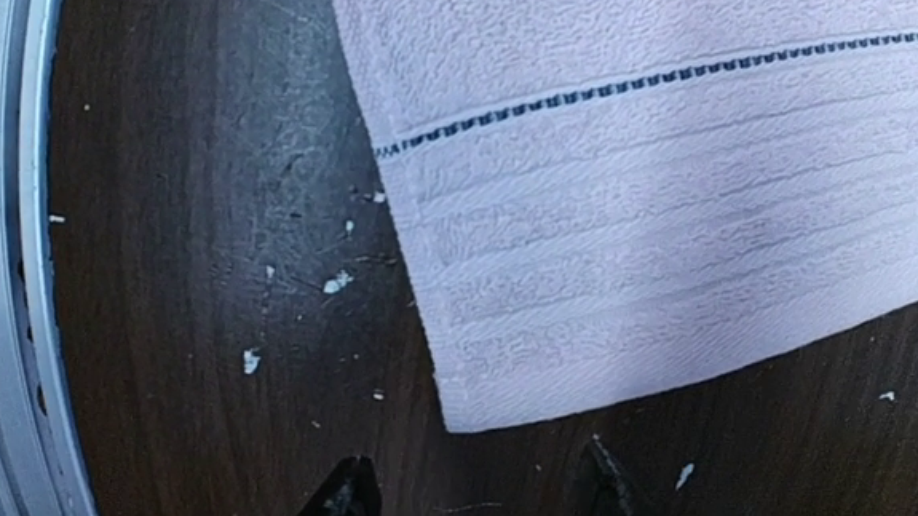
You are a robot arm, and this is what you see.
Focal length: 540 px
Query: Judged from the camera's view, is the sentence 'the small fleck at (x=249, y=357) is not on the gripper's left' true or false?
Result: false
Query: Before grasping, the arm should get the small fleck at (x=249, y=357) into the image centre. Should the camera yaw right or left?
Result: left
